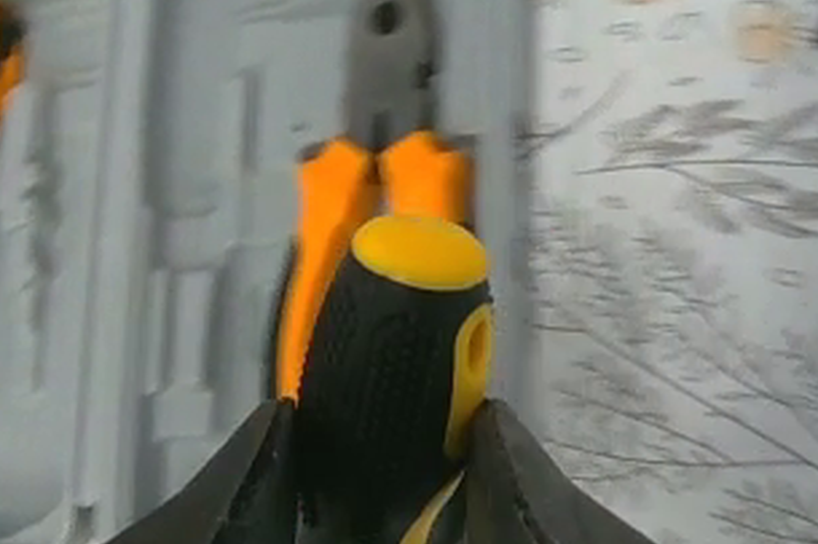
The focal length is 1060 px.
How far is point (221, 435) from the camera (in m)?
0.300
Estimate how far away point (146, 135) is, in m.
0.314
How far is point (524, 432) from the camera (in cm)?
12.7
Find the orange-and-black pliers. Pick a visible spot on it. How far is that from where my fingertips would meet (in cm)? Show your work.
Where the fingertips would meet: at (382, 424), depth ≈ 14.9 cm
Orange-and-black pliers: at (387, 162), depth ≈ 27.6 cm
Ahead = object depth − fingertip depth = 27.6 − 14.9 = 12.7 cm
Right of the fingertips ≈ 0.1 cm
Down from the fingertips ≈ -5.3 cm
Straight-line distance = √(ahead² + right² + down²) = √(12.7² + 0.1² + (-5.3)²) = 13.8 cm
